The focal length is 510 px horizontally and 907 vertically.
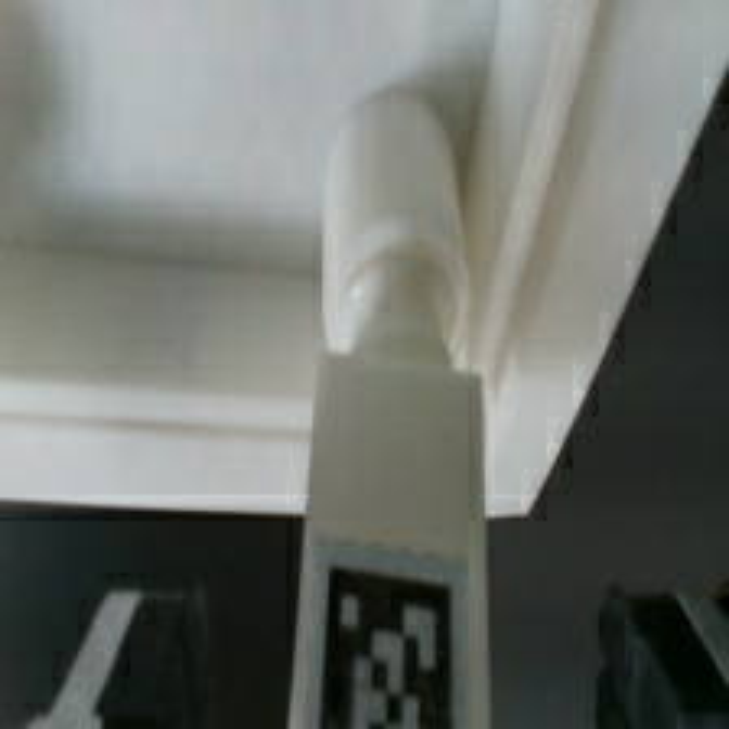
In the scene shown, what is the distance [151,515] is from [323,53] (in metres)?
0.130

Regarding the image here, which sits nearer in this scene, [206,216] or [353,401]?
[353,401]

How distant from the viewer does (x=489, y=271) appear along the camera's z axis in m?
0.114

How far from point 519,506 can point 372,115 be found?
7.9 cm

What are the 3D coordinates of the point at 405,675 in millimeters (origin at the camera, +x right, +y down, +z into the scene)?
(6, 28, 80)

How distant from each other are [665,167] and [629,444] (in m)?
0.107

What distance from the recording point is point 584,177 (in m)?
0.100

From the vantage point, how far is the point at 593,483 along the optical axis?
201mm

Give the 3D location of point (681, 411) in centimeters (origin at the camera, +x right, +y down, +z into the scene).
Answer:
(11.1, 1.1, 18.4)

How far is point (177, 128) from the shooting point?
11.9 cm

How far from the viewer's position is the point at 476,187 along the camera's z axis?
0.122 meters

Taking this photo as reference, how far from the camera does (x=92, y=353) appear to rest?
0.121 m

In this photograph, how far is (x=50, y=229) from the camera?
129 mm

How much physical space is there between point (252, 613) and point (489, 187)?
0.551 ft

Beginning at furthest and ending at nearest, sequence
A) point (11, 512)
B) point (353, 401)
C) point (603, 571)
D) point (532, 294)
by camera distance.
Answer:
point (603, 571) → point (11, 512) → point (532, 294) → point (353, 401)

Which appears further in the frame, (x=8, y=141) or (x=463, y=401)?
(x=8, y=141)

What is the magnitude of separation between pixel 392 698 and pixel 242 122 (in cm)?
8.0

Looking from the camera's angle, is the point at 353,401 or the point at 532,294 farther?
the point at 532,294

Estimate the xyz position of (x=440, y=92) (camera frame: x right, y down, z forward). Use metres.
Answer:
(0.017, -0.035, 0.120)

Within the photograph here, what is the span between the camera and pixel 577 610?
0.823 feet

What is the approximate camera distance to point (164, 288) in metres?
0.132

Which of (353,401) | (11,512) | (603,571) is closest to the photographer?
(353,401)

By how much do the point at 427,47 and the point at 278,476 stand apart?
7.1 cm
